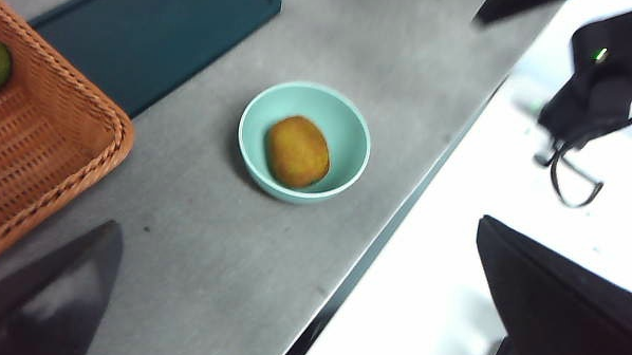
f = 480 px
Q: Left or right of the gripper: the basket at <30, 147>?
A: The answer is left.
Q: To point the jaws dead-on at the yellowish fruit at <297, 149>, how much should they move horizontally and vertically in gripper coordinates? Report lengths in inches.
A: You'd move 0.2 in to the left and 4.5 in down.
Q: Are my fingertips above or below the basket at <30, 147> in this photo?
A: In the photo, the fingertips are below the basket at <30, 147>.
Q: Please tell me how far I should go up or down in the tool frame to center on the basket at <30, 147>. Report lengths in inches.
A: The TCP, moving up or down in the gripper's frame to center on the basket at <30, 147>, needs to go 4.1 in down.
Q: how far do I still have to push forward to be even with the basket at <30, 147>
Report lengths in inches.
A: 11.1 in more.
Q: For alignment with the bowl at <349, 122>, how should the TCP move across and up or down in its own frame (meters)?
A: To line the gripper up with the bowl at <349, 122> in its own frame, it should move 0.045 m to the right and 0.098 m down.
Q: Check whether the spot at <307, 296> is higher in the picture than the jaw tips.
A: No.
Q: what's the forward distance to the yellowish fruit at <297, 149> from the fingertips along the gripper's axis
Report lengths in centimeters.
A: Close to 29.8 cm.
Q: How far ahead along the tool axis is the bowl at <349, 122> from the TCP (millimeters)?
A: Approx. 330 mm.
